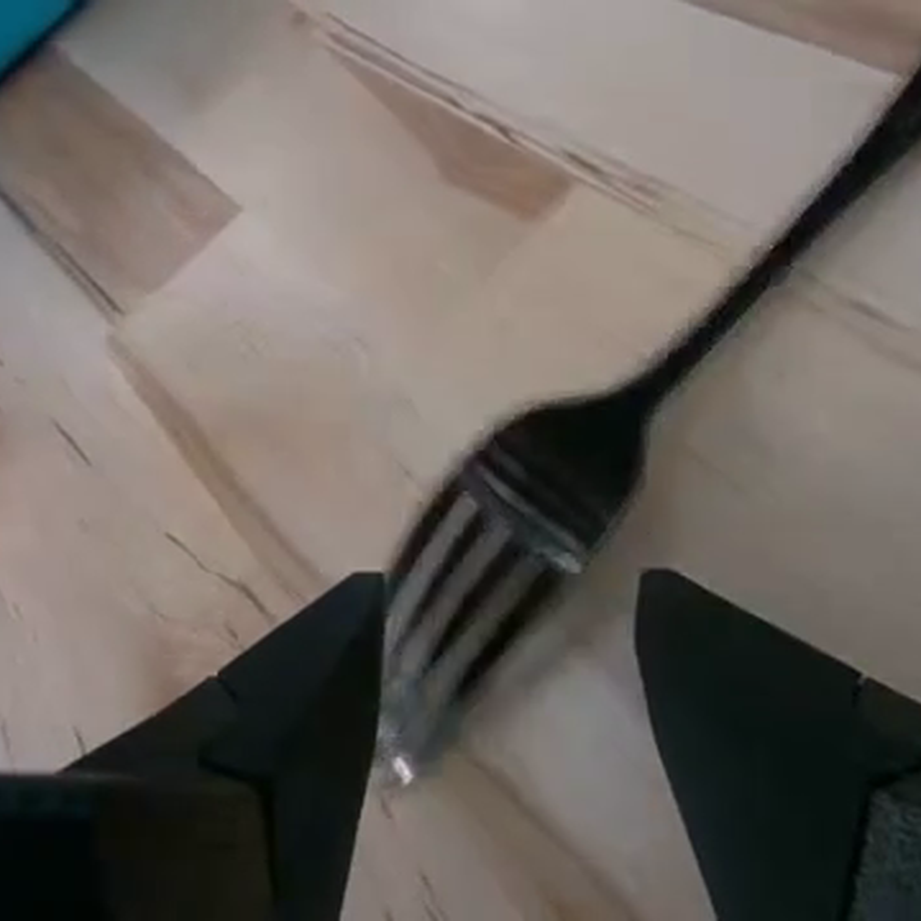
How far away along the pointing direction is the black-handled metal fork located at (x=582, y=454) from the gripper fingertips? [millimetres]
Around 9mm.

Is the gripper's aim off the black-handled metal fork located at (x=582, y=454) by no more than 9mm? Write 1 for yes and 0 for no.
0

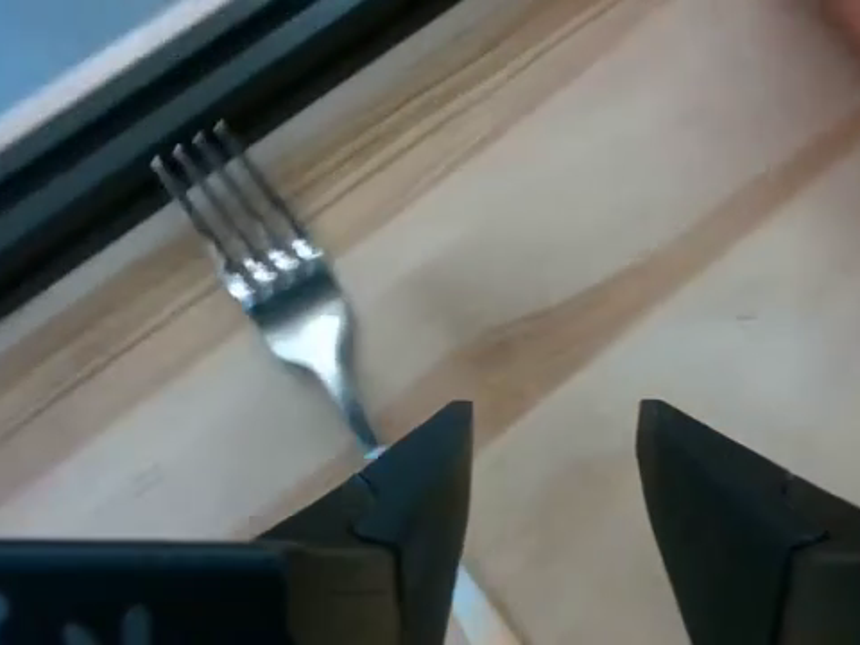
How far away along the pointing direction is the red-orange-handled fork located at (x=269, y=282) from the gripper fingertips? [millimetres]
Around 32mm.

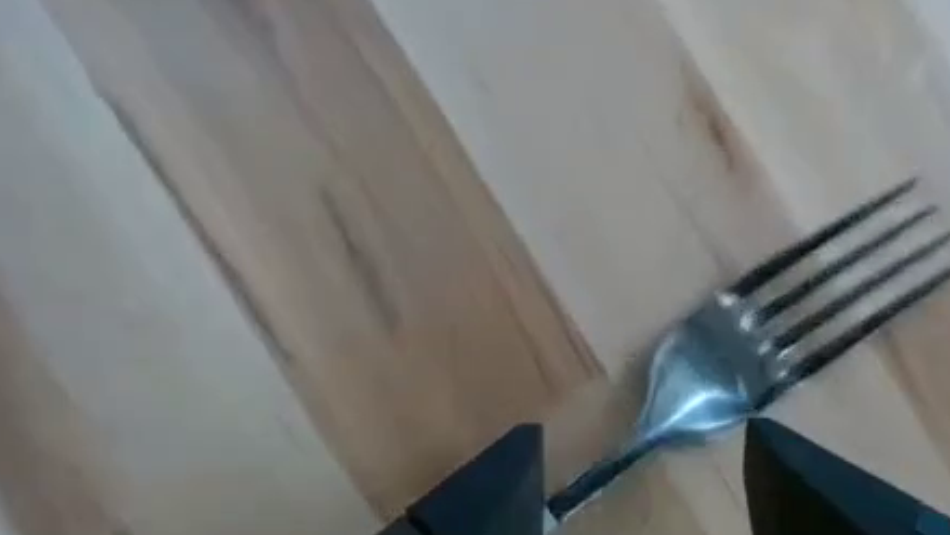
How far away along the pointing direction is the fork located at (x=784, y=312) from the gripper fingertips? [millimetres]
Around 22mm.

